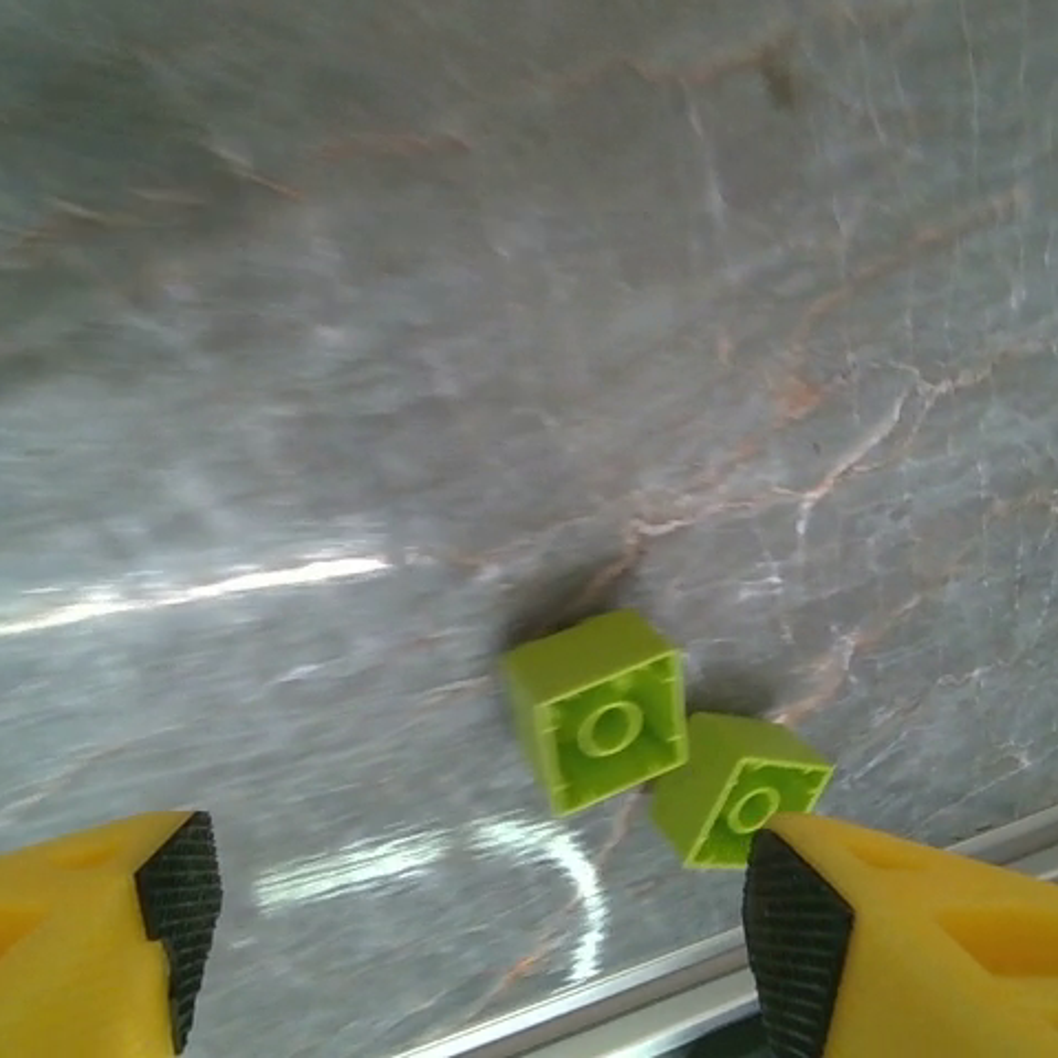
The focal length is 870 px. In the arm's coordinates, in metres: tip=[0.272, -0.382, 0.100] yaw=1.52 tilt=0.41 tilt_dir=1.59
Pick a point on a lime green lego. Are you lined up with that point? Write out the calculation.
Lime green lego: at (596, 688)
Where the gripper would land: (306, 552)
Gap right in the picture ≈ 0.053 m
Gap up in the picture ≈ -0.034 m
Picture right, in the arm's axes = (cos(yaw), sin(yaw)) = (cos(1.52), sin(1.52)) = (0.051, 0.999)
Picture up, in the arm's axes = (-sin(yaw), cos(yaw)) = (-0.999, 0.051)
Move = gap right × picture right + gap up × picture up = 0.053 × (0.051, 0.999) + (-0.034) × (-0.999, 0.051) = (0.037, 0.051) m
Goal = tip + move = (0.272, -0.382) + (0.037, 0.051) = (0.309, -0.331) m
Distance to move = √(0.037² + 0.051²) = 0.063 m
Lined up (within 0.02 m)? 0.063 ≥ 0.02, so no
